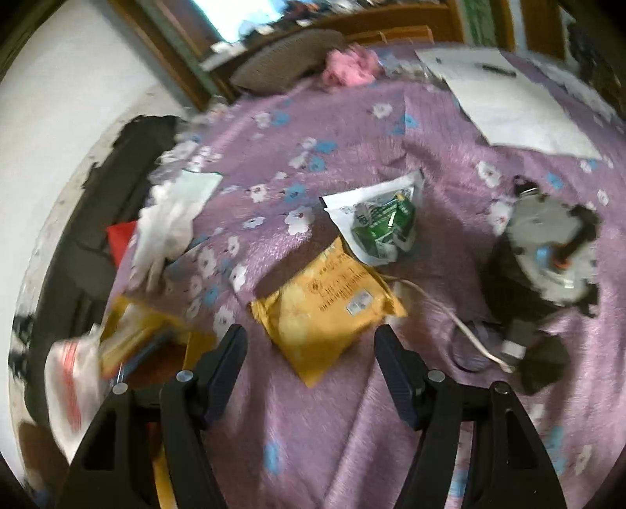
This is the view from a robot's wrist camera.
### Work out which of pixel [359, 306] and pixel [239, 356] is closer to the camera.
pixel [239, 356]

### For pixel [335, 125] and pixel [401, 421], whose distance to the camera is larger?
pixel [335, 125]

### How much distance lies between pixel [335, 125] and pixel [239, 356], point to point? Measure in cm. A rough figure will do. Just the number.
24

### How far does the camera sit from pixel [432, 452]? Measure in cm. A rough figure will do. Just the number.
4

### Is pixel [471, 386] out past 2.9 centimeters from the camera?
yep

